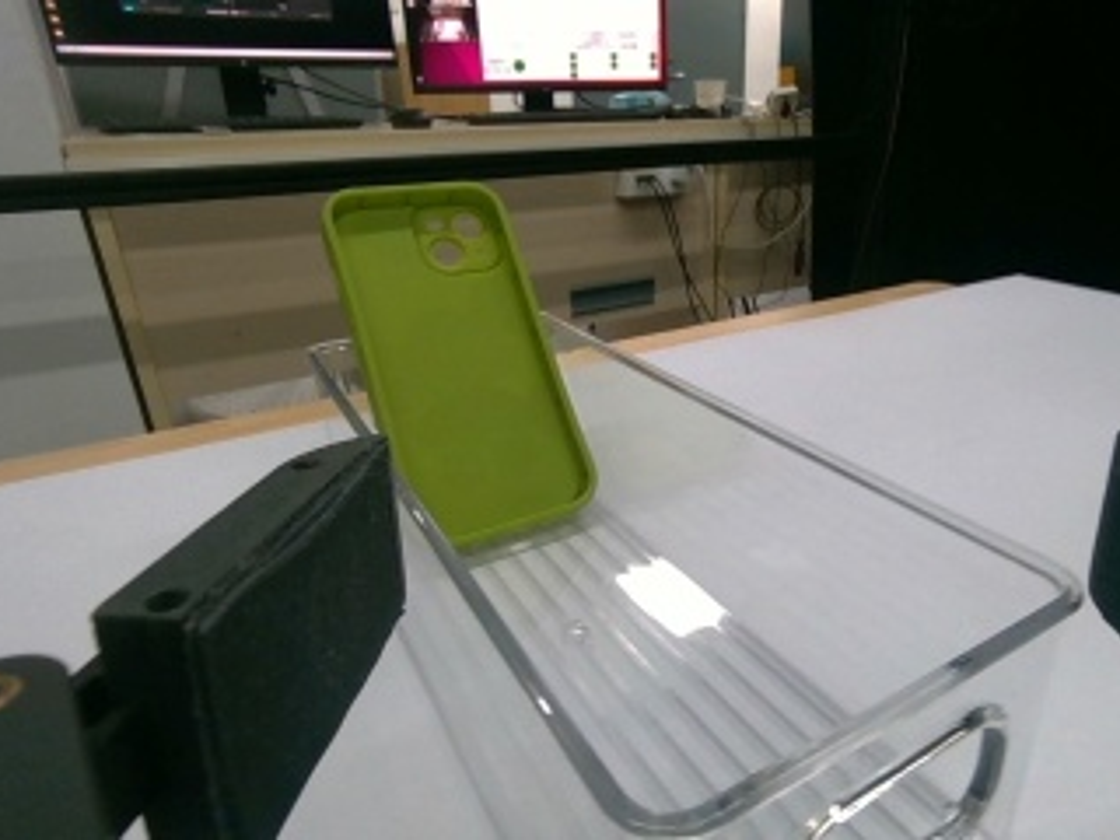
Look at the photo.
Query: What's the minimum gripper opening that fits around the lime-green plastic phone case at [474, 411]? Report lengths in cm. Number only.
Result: 7.5
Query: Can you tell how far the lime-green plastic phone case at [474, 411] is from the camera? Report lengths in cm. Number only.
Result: 30.6
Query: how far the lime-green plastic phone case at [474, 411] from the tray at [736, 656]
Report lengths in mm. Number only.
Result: 144
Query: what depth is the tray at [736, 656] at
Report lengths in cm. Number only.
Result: 23.5
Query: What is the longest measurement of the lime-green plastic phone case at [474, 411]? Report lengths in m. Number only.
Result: 0.152
